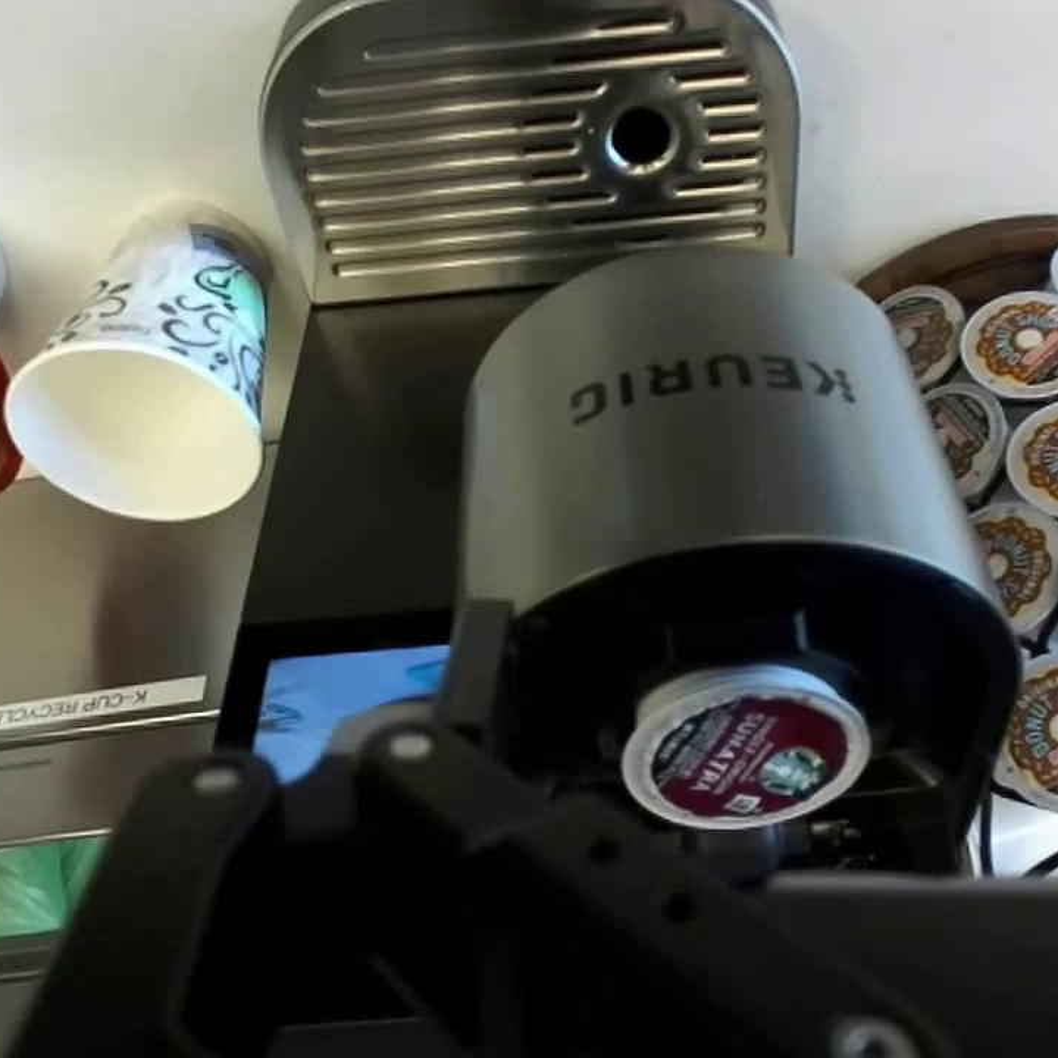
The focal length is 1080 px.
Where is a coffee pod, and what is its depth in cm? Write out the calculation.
Position in the image: (745, 745)
Endpoints: (620, 761), (870, 733)
Apparent size = sqrt((870 - 620)^2 + (761 - 733)^2) = 252 px
Actual size: about 5.0 cm
Depth = focal length * actual size / apparent size = 1080 * 5.0 / 252 = 21.4 cm
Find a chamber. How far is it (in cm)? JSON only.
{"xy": [913, 632], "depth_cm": 21.0}
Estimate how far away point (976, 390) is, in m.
0.409
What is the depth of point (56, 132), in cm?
42.5
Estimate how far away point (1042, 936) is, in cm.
9.0
